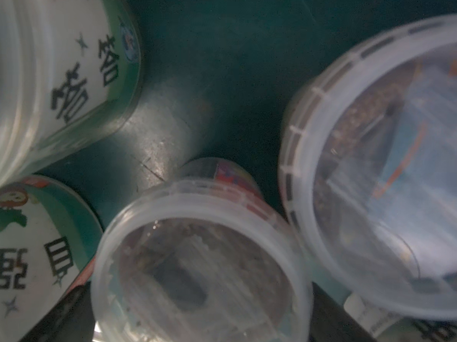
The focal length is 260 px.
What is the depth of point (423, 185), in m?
0.067
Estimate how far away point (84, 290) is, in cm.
8.9
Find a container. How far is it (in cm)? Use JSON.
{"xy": [418, 155], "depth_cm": 6.6}
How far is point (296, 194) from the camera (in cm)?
6.8
